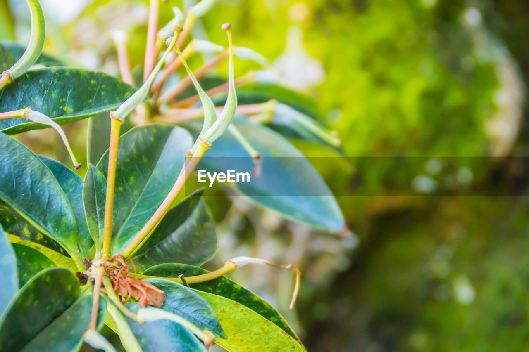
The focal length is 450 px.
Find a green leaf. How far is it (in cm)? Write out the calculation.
Position in the image: (222, 291)
Endpoints: (153, 266), (298, 339)
Size in pixels = √((298 - 153)² + (339 - 266)²) = 162 px
Physical size ≈ 5.9 cm
Depth = focal length · physical size / size in pixels = 450 · 5.9 / 162 = 16.4 cm
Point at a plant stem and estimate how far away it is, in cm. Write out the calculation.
Position in the image: (111, 183)
Endpoints: (106, 257), (113, 114)
Size in pixels = √((113 - 106)² + (257 - 114)²) = 143 px
Physical size ≈ 4.7 cm
Depth = focal length · physical size / size in pixels = 450 · 4.7 / 143 = 14.8 cm
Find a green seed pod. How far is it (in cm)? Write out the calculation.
Position in the image: (229, 100)
Endpoints: (213, 141), (230, 23)
Size in pixels = √((230 - 213)² + (141 - 23)²) = 119 px
Physical size ≈ 3.6 cm
Depth = focal length · physical size / size in pixels = 450 · 3.6 / 119 = 13.6 cm
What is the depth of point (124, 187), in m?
0.17
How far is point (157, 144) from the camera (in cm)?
17.9
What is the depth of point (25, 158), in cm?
15.0
